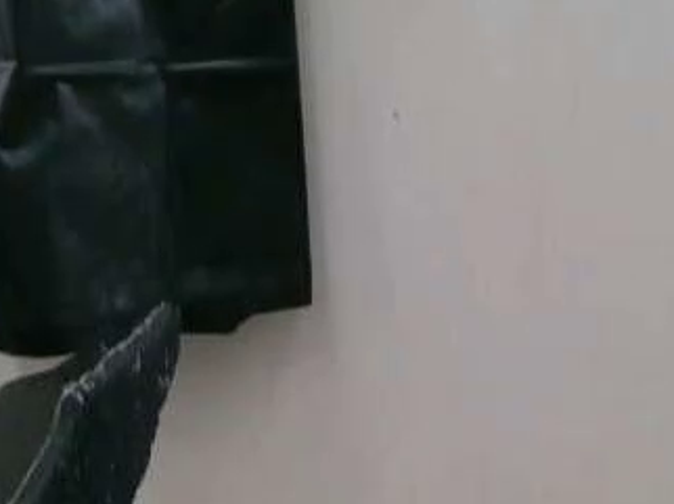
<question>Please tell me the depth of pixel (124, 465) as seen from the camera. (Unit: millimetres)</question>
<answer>101 millimetres.</answer>
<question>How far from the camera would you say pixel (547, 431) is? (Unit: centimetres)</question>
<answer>54.2 centimetres.</answer>
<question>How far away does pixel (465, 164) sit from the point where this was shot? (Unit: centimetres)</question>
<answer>49.6 centimetres.</answer>
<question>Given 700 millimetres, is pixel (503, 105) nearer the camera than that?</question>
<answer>Yes.</answer>
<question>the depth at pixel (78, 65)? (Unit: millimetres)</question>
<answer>446 millimetres.</answer>
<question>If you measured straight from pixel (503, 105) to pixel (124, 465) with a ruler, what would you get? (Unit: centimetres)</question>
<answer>42.2 centimetres.</answer>
